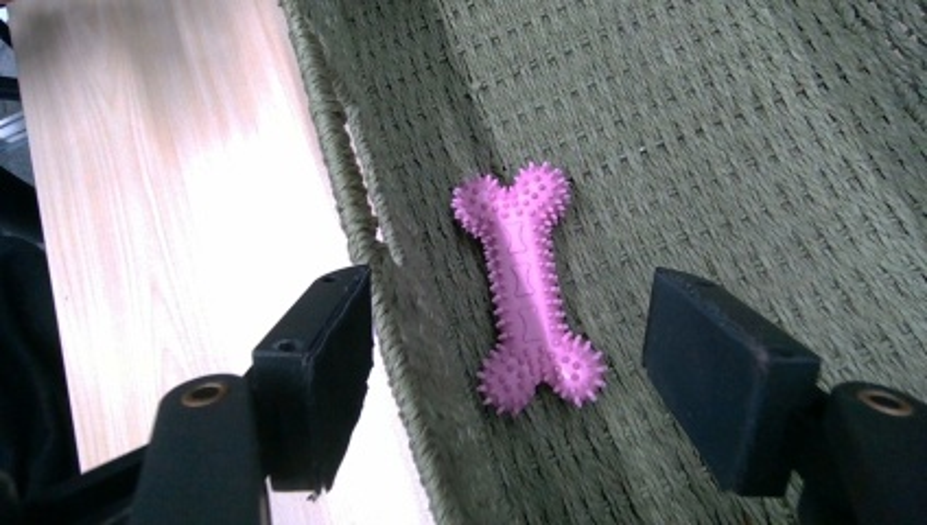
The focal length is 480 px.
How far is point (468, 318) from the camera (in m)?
0.246
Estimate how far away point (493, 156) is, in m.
0.263
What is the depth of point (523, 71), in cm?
27.3
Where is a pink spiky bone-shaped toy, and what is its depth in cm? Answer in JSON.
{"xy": [530, 292], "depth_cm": 21.8}
